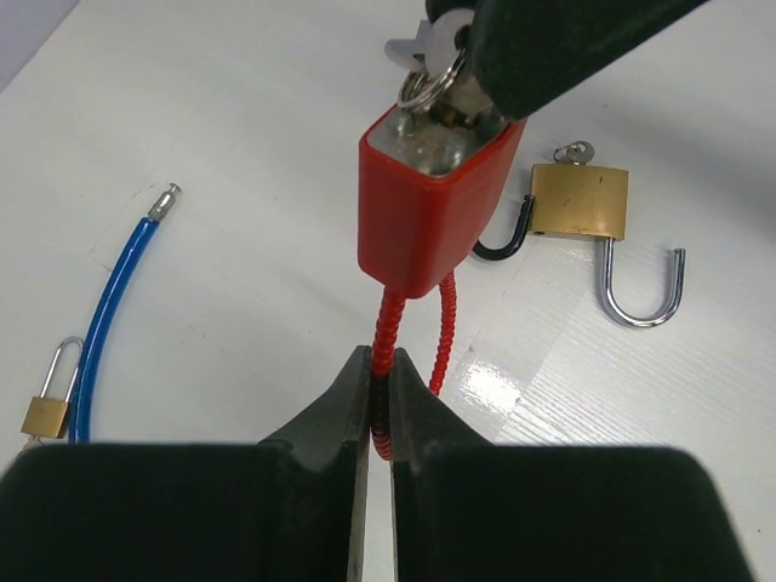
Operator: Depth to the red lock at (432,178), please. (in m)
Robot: 0.070 m
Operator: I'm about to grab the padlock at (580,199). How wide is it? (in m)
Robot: 0.066 m
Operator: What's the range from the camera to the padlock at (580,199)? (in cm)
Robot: 33.0 cm
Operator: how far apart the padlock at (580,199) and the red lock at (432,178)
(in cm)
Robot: 29.4 cm
